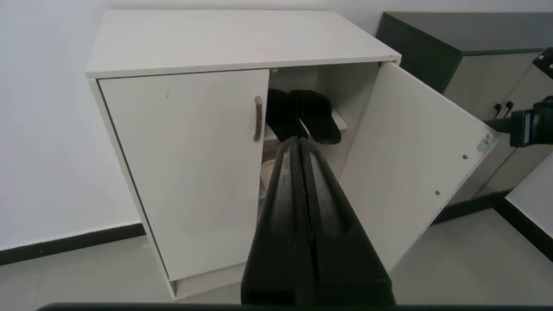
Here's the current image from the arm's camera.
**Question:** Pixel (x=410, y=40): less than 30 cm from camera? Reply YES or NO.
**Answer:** NO.

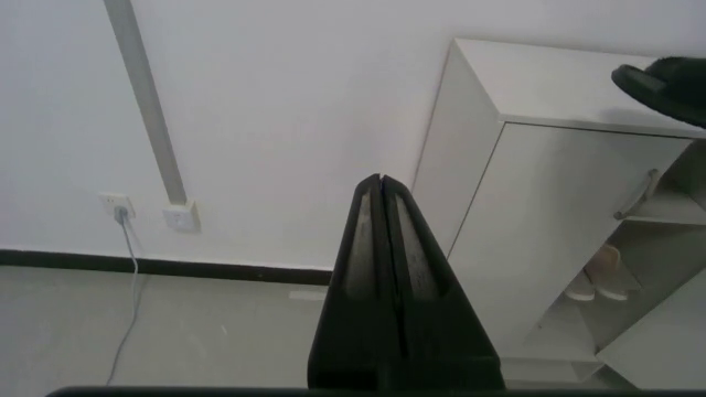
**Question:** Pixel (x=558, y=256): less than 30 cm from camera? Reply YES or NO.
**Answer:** NO.

